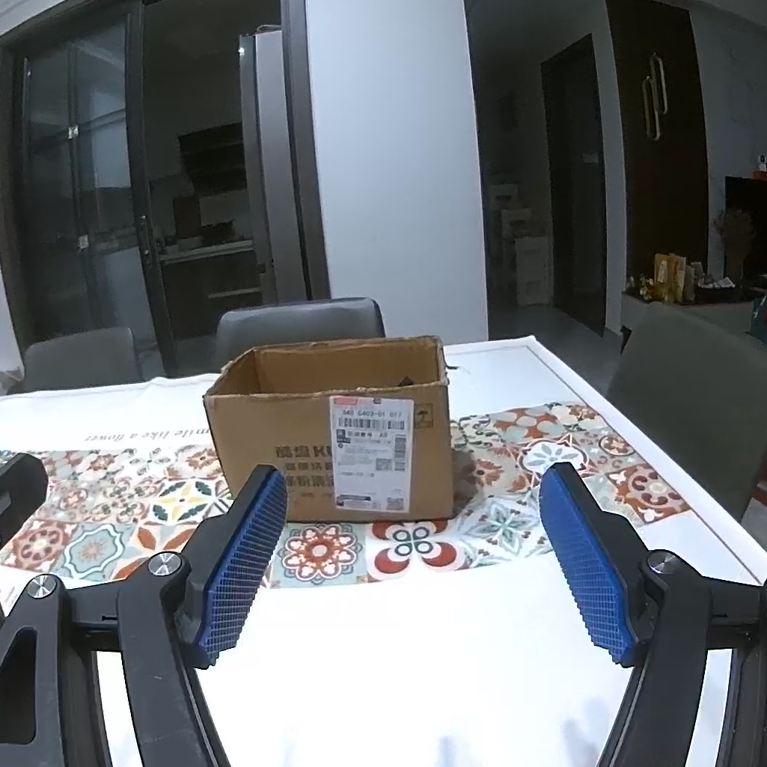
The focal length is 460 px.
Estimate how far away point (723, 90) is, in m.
2.185
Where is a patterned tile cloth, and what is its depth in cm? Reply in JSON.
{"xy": [115, 506], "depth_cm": 47.1}
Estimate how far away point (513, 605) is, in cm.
32.8
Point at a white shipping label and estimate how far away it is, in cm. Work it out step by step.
Position in the image: (369, 428)
Edges: (332, 453), (411, 455)
Apparent size = sqrt((411 - 332)^2 + (455 - 453)^2) = 79 px
True size: about 7.3 cm
Distance = focal length * true size / apparent size = 460 * 7.3 / 79 = 42.5 cm
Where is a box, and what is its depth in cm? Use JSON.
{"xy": [277, 408], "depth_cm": 40.1}
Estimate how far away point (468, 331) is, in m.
1.781
